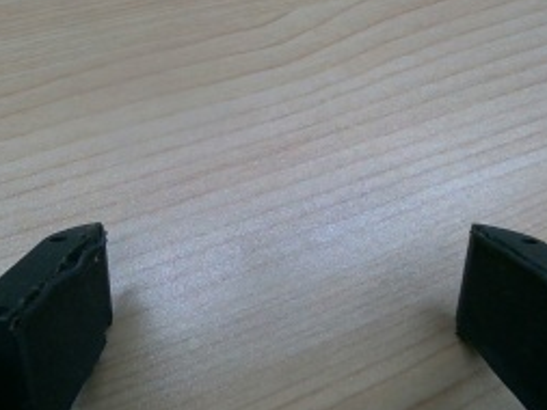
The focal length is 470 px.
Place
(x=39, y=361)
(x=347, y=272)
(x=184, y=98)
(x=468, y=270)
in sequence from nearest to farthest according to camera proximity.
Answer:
(x=39, y=361), (x=468, y=270), (x=347, y=272), (x=184, y=98)

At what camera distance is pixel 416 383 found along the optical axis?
0.322 feet

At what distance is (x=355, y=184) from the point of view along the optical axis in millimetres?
123

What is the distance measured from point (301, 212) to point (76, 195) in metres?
0.057

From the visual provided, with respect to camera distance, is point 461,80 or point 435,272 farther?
point 461,80

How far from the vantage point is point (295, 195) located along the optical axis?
0.120m

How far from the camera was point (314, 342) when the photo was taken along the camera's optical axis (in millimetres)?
101

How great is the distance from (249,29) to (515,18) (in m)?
0.087

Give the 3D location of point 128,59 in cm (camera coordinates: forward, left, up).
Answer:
(14.2, 4.4, 4.4)

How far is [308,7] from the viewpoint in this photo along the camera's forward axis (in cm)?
15.8

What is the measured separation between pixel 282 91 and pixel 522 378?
9.4 centimetres

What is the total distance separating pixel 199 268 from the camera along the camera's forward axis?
0.108 m

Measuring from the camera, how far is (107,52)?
0.468 ft

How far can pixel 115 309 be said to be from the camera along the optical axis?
0.333 ft

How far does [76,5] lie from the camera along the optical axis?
0.153 metres

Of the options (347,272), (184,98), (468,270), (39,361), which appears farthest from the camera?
(184,98)

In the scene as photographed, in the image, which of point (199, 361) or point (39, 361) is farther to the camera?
point (199, 361)

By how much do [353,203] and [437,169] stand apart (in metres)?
0.026

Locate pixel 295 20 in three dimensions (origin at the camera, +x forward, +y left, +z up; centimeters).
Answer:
(15.4, -0.7, 5.9)

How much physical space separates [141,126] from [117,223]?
0.102ft

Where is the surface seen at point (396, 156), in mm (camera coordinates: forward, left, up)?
(128, -33, 13)

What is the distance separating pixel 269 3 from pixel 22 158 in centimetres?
9.3

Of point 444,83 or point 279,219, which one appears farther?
point 444,83
